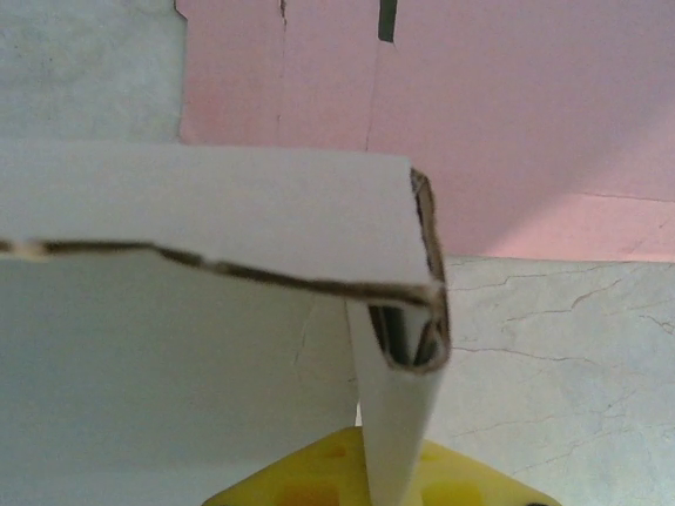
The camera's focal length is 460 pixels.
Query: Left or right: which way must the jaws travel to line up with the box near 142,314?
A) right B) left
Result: B
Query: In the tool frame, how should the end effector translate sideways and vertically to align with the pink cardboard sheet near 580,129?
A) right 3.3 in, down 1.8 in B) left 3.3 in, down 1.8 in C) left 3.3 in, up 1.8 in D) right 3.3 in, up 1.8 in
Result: D
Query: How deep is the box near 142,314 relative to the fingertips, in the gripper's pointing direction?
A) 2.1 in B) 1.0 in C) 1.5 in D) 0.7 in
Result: A
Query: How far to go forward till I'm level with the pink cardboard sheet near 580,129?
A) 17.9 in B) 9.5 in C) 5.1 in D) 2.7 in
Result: C
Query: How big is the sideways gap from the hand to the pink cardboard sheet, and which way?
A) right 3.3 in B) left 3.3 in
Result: A
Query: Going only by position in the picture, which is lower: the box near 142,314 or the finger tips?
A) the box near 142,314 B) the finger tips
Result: B
